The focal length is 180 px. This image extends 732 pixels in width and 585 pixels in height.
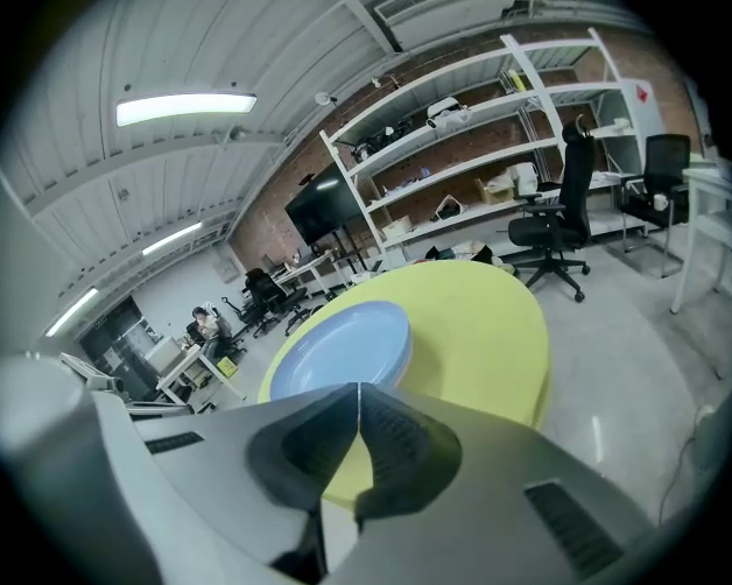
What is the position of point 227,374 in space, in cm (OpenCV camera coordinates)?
(-209.1, 123.8, 209.1)

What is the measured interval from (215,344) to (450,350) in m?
3.434

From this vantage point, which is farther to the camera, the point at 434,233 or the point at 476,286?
the point at 434,233

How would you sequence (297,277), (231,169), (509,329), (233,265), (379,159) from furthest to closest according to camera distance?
(233,265) > (297,277) > (231,169) > (379,159) > (509,329)

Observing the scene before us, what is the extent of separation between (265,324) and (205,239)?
3009 mm

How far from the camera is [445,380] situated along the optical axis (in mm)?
191

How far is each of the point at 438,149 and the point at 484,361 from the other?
2324 millimetres

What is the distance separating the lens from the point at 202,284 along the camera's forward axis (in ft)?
11.979

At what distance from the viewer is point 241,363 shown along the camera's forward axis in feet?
7.961

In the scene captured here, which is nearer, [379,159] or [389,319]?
[389,319]

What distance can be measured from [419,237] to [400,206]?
46.7cm

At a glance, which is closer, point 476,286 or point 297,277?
point 476,286

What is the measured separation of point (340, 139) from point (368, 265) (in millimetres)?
1772

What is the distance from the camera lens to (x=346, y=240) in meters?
2.721

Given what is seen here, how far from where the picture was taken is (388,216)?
2246 millimetres

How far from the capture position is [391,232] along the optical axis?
182.8 cm

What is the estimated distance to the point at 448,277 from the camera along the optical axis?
1.323ft

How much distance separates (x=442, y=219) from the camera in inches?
60.75

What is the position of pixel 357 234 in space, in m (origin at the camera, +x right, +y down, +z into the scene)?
(-0.134, -0.896, 2.660)

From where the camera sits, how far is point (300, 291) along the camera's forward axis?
8.399 feet

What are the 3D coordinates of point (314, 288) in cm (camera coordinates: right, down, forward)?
(-108.7, -8.8, 359.9)

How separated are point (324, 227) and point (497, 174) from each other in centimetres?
219.0

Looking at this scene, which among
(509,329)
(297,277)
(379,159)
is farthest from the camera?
(297,277)
